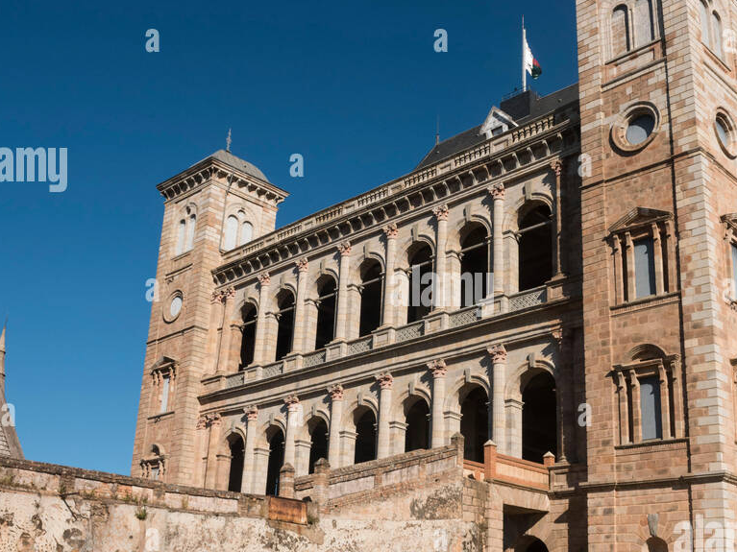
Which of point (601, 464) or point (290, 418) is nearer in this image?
point (601, 464)

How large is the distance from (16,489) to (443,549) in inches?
357

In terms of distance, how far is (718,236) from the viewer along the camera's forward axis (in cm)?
2183

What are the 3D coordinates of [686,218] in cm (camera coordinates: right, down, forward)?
(824, -150, 2180)

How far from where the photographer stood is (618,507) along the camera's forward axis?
2063cm

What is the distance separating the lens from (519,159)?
2796 centimetres

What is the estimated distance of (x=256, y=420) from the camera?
112 ft

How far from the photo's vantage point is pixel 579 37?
86.4 ft

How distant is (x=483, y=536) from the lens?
799 inches

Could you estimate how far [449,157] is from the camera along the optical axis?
3071 centimetres

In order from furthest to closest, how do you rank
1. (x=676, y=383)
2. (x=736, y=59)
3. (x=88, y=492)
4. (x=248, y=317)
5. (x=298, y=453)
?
1. (x=248, y=317)
2. (x=298, y=453)
3. (x=736, y=59)
4. (x=676, y=383)
5. (x=88, y=492)

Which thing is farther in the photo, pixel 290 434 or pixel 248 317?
pixel 248 317

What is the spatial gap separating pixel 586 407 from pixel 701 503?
4.16 meters

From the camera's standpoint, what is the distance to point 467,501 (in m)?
19.9

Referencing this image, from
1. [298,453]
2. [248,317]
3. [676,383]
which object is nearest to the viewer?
[676,383]

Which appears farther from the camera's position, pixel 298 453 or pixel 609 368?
pixel 298 453

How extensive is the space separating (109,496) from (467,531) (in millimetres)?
7967

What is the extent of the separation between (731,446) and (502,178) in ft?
39.9

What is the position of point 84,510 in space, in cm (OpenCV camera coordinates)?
(-555, 460, 1706)

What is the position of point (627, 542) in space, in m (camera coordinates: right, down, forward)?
(6.31, 6.51, 20.11)

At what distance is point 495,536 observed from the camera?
20.6 m

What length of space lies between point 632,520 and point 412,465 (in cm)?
558

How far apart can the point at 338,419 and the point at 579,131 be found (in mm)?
13032
